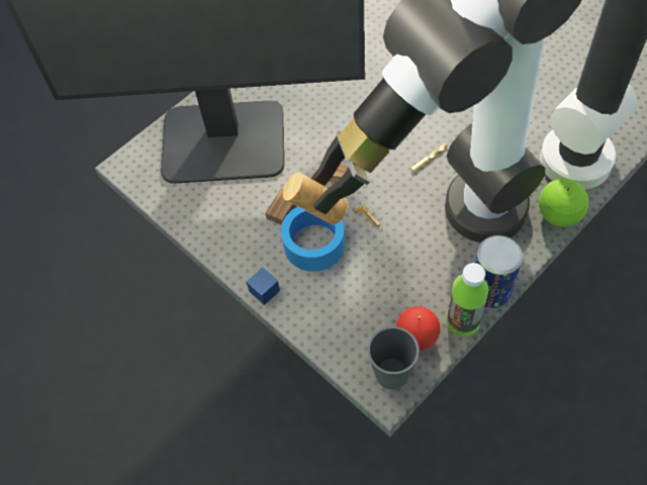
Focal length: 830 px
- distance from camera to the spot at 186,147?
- around 1.49 m
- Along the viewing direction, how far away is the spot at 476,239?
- around 1.36 m
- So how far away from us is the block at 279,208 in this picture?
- around 1.40 m
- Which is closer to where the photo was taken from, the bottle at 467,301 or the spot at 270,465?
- the bottle at 467,301
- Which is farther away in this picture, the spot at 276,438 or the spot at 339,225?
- the spot at 276,438
